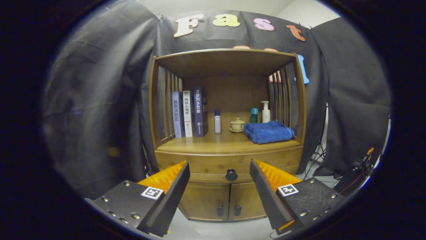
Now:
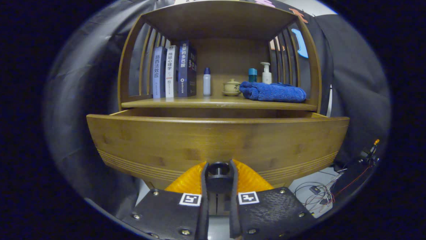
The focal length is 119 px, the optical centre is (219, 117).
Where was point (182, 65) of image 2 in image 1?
[197, 111]
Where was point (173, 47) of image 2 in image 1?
[188, 92]
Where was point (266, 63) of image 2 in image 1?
[266, 102]
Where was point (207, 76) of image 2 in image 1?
[218, 117]
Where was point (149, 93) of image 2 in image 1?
[172, 133]
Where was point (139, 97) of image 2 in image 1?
[166, 140]
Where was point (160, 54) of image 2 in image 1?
[178, 99]
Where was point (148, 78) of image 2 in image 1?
[171, 121]
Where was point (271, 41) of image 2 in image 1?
[270, 76]
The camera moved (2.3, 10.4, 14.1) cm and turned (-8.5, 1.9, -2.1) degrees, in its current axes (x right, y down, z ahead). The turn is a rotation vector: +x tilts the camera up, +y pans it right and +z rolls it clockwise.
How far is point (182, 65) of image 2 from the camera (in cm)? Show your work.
In image 1: (197, 111)
Lens distortion: too large to triangulate
Estimated depth ~ 38.9 cm
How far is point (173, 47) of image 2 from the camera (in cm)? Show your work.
In image 1: (188, 92)
Lens distortion: too large to triangulate
Estimated depth ~ 36.9 cm
